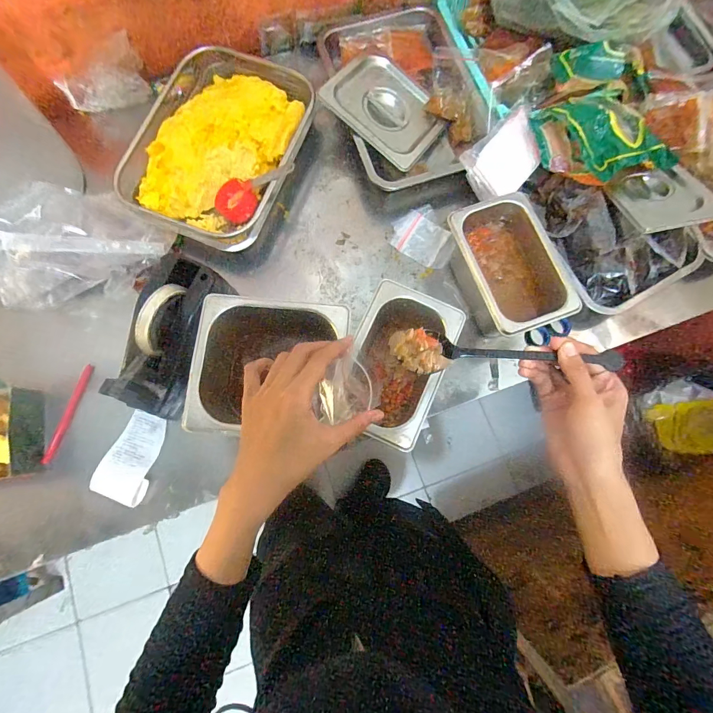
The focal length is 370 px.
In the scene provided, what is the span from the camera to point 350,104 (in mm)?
563

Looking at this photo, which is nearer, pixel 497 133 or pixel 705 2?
pixel 497 133

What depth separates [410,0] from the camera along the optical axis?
23.49 inches

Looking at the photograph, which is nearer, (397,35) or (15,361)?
(15,361)

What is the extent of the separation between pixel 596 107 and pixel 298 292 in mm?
456

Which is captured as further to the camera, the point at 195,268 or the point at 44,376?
the point at 44,376

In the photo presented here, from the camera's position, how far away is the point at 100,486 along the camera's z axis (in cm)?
45.8

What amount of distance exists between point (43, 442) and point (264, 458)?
0.384 m

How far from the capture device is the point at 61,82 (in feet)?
1.808

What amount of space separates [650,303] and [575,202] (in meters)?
0.239

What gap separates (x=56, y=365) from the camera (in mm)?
518

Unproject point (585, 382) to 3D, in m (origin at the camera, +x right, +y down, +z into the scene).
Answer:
(0.191, 0.021, 0.312)

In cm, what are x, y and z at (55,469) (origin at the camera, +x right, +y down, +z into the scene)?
(-38.9, 14.6, 48.3)

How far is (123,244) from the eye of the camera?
47.4 centimetres

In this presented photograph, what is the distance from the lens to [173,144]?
1.749ft

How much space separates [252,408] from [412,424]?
7.18 inches

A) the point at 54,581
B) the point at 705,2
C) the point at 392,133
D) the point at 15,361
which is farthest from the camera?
the point at 54,581

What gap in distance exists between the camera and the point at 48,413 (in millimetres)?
497

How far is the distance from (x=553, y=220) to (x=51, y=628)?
192.2 centimetres

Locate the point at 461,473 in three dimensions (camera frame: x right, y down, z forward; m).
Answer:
(0.375, 0.417, 1.334)

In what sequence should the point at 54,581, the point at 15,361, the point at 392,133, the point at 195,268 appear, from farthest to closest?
the point at 54,581
the point at 392,133
the point at 15,361
the point at 195,268

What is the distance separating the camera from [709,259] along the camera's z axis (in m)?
0.534

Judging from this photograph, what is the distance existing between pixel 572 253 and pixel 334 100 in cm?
41.1
